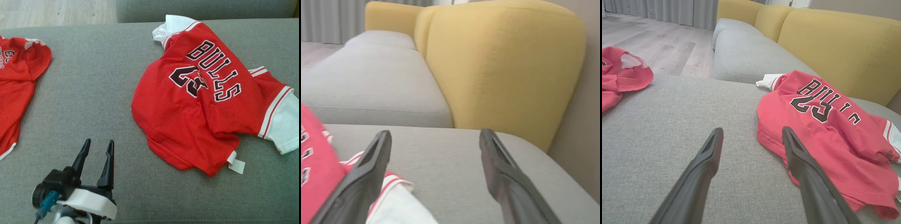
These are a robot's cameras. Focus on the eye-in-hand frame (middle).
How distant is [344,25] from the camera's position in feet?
11.116

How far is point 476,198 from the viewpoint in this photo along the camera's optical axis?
30.8cm

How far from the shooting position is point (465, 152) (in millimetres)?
416

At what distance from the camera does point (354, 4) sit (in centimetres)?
329.4

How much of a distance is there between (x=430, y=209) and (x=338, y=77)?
0.643 metres

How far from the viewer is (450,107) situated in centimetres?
79.2

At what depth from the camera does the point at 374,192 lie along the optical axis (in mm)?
82

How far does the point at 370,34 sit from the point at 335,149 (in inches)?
81.11

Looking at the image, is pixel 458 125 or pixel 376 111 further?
pixel 458 125

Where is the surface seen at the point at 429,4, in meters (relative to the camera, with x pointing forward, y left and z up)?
(3.548, 0.332, 1.717)

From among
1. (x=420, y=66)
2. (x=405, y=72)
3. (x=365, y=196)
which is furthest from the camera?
(x=420, y=66)

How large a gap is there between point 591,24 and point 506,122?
370 mm

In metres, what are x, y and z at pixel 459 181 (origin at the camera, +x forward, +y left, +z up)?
(0.332, -0.013, -0.106)

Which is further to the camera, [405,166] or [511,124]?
[511,124]

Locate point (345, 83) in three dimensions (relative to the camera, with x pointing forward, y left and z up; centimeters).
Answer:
(70.8, 35.0, 9.5)

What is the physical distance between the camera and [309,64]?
7.058 ft

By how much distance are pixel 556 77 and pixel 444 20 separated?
72.2 centimetres

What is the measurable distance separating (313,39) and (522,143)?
388.0 centimetres

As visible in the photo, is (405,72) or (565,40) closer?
(565,40)

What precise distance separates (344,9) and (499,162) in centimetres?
394.3

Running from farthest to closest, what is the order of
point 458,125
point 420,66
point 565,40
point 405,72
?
point 420,66
point 405,72
point 458,125
point 565,40

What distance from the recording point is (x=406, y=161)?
0.353 meters

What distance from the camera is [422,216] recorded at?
24.5 centimetres
